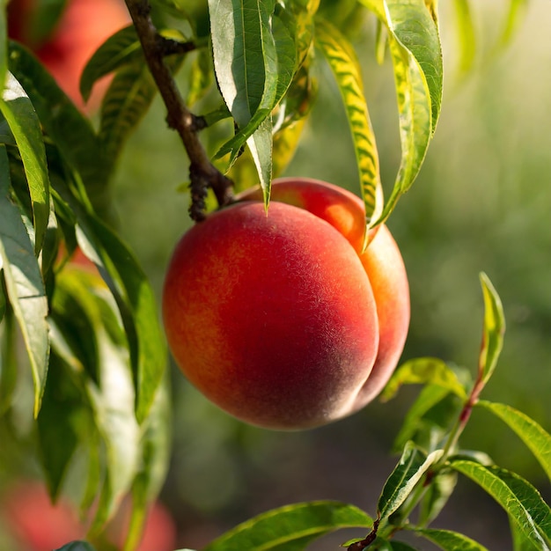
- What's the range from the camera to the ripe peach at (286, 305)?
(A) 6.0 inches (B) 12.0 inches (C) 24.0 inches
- (B) 12.0 inches
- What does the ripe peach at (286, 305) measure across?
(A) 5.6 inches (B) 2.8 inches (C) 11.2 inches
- (B) 2.8 inches
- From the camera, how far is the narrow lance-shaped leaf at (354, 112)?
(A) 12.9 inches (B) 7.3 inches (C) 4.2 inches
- (A) 12.9 inches
